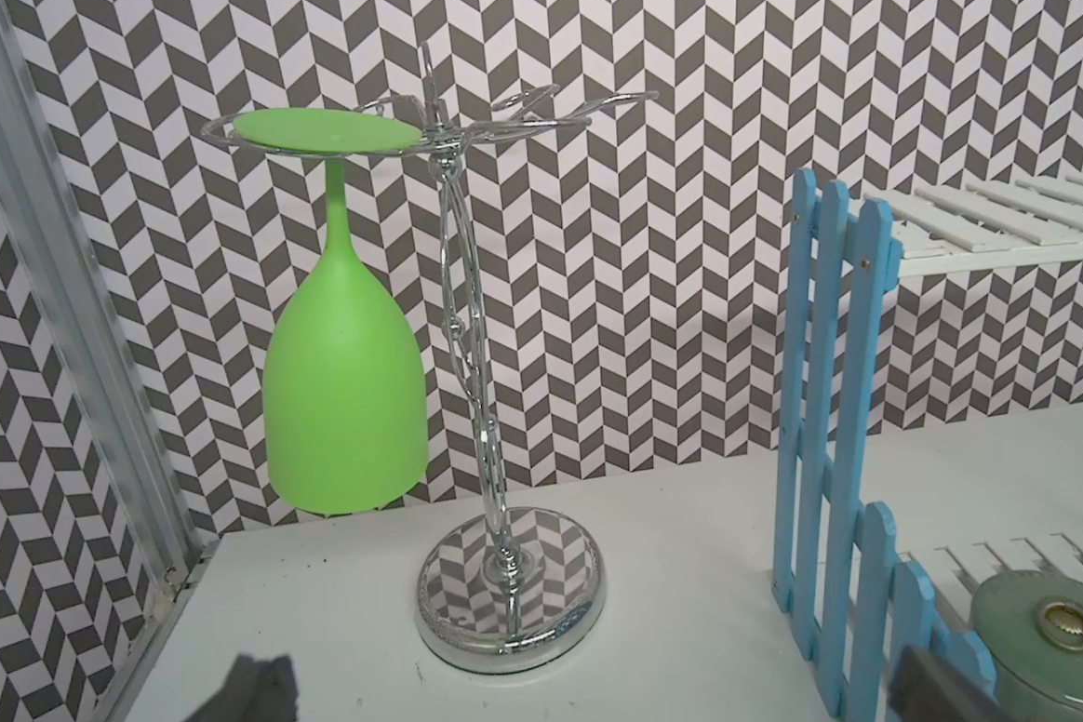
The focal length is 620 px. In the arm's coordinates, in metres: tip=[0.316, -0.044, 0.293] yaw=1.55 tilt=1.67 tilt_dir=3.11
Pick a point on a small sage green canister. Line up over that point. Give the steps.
Small sage green canister: pixel (1067, 647)
Where the gripper would land: below the image
Gap right in the image: about 0.230 m
Gap up in the image: about 0.157 m
Image right, in the arm's axes = (cos(yaw), sin(yaw)) = (cos(1.55), sin(1.55)) = (0.021, 1.000)
Image up, in the arm's axes = (-sin(yaw), cos(yaw)) = (-1.000, 0.021)
Move = gap right * image right + gap up * image up = 0.230 * (0.021, 1.000) + 0.157 * (-1.000, 0.021) = (-0.152, 0.233) m
Goal = tip + move = (0.316, -0.044) + (-0.152, 0.233) = (0.164, 0.189) m
Distance to move = sqrt((-0.152)^2 + 0.233^2) = 0.278 m
Already lined up (within 0.02 m)? 0.278 >= 0.02, so no
